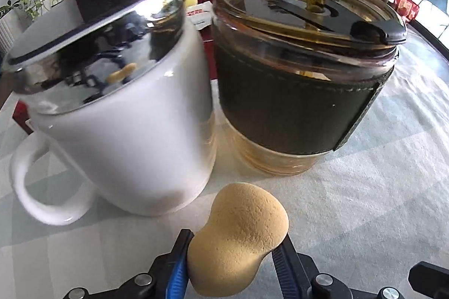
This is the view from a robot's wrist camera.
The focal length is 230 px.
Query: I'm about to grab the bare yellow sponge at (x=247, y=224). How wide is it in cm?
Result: roughly 3.0 cm
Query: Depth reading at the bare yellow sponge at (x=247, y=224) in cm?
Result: 9.5 cm, roughly.
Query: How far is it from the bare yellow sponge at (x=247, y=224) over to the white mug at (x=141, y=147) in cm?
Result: Just about 5.3 cm.
